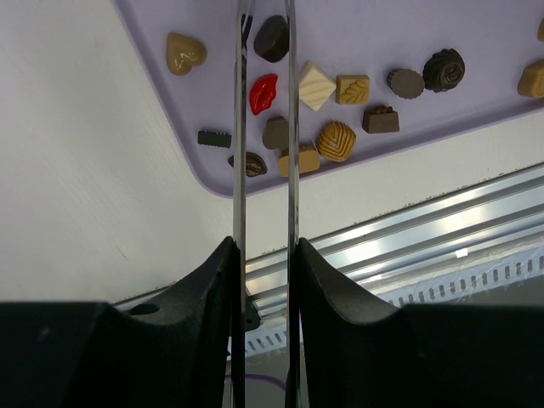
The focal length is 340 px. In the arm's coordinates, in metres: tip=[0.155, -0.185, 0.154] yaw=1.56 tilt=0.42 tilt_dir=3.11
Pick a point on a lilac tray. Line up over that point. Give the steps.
Lilac tray: pixel (371, 37)
Where the gripper would land: (265, 152)
Offset right in the picture ≈ 0.076 m
Offset up in the picture ≈ 0.086 m
Picture right, in the arm's axes = (cos(yaw), sin(yaw)) = (cos(1.56), sin(1.56)) = (0.011, 1.000)
Picture up, in the arm's axes = (-sin(yaw), cos(yaw)) = (-1.000, 0.011)
Move = offset right × picture right + offset up × picture up = 0.076 × (0.011, 1.000) + 0.086 × (-1.000, 0.011) = (-0.085, 0.077) m
Goal = tip + move = (0.155, -0.185) + (-0.085, 0.077) = (0.070, -0.108) m
Length of the move = √((-0.085)² + 0.077²) = 0.115 m
Lined up before moving (within 0.02 m)? 0.115 ≥ 0.02, so no
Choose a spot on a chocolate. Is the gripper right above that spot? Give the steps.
Chocolate: pixel (444, 68)
Where the gripper would land: (265, 152)
Offset right in the picture ≈ 0.126 m
Offset up in the picture ≈ 0.067 m
Picture right, in the arm's axes = (cos(yaw), sin(yaw)) = (cos(1.56), sin(1.56)) = (0.011, 1.000)
Picture up, in the arm's axes = (-sin(yaw), cos(yaw)) = (-1.000, 0.011)
Move = offset right × picture right + offset up × picture up = 0.126 × (0.011, 1.000) + 0.067 × (-1.000, 0.011) = (-0.066, 0.127) m
Goal = tip + move = (0.155, -0.185) + (-0.066, 0.127) = (0.089, -0.058) m
Length of the move = √((-0.066)² + 0.127²) = 0.143 m
Lined up (within 0.02 m)? 0.143 ≥ 0.02, so no
